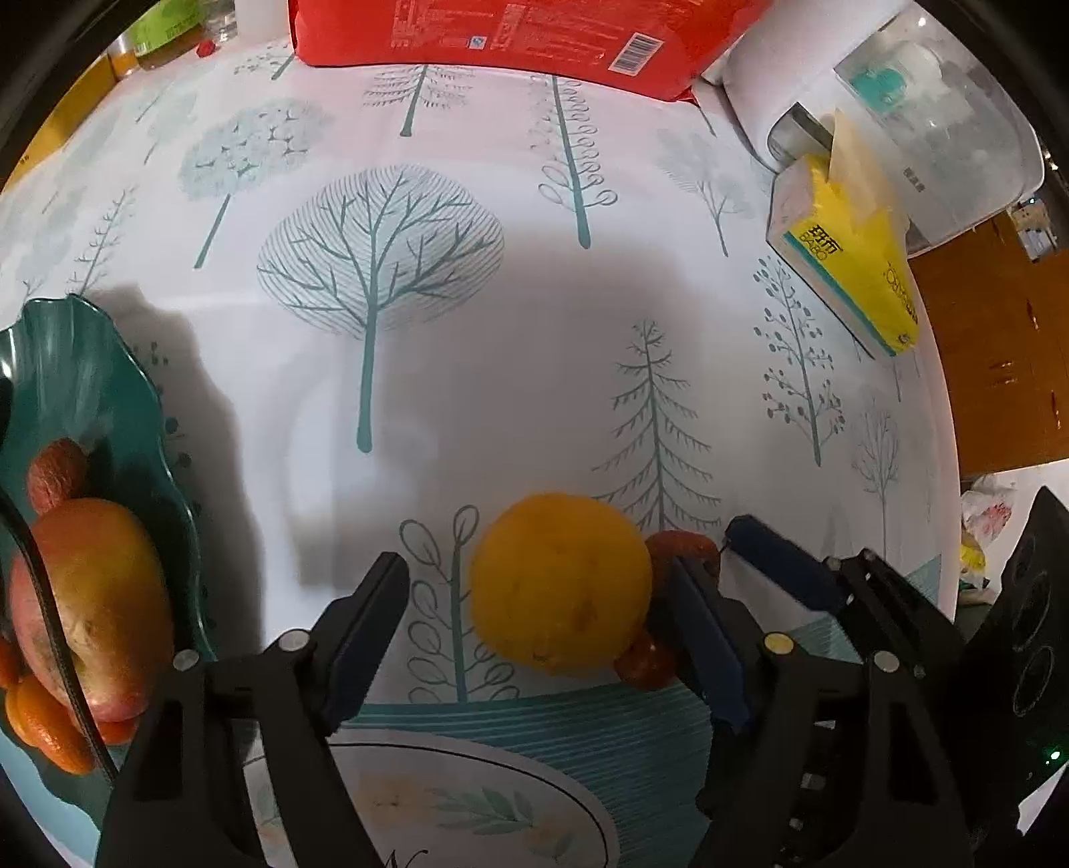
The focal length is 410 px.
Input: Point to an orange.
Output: <559, 585>
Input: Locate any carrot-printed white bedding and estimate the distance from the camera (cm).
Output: This photo doesn't show any carrot-printed white bedding.
